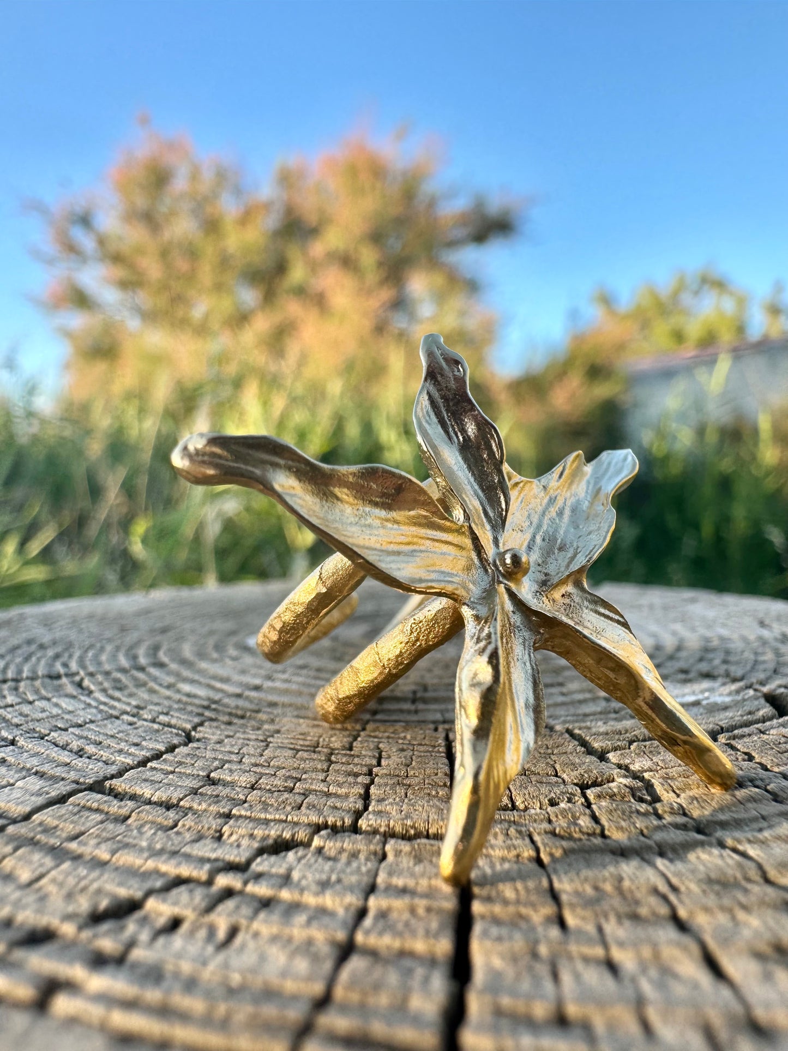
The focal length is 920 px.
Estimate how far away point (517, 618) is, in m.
0.065
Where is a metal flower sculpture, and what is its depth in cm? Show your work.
Position in the image: (462, 582)
Endpoints: (193, 435), (723, 788)
Size in the image = sqrt((723 - 193)^2 + (788 - 435)^2) = 637 px
Real size: about 4.6 cm
Depth = focal length * real size / size in the image = 920 * 4.6 / 637 = 6.6 cm
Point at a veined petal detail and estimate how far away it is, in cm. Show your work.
Position in the image: (347, 510)
Endpoints: (187, 438), (483, 571)
Size in the image = sqrt((483 - 187)^2 + (571 - 438)^2) = 325 px
Real size: about 2.3 cm
Depth = focal length * real size / size in the image = 920 * 2.3 / 325 = 6.5 cm
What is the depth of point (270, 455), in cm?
6.2
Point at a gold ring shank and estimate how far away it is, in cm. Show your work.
Position in the image: (389, 659)
Endpoints: (319, 714), (456, 604)
Size in the image = sqrt((456 - 319)^2 + (714 - 604)^2) = 176 px
Real size: about 1.4 cm
Depth = focal length * real size / size in the image = 920 * 1.4 / 176 = 7.3 cm
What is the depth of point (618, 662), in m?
0.064
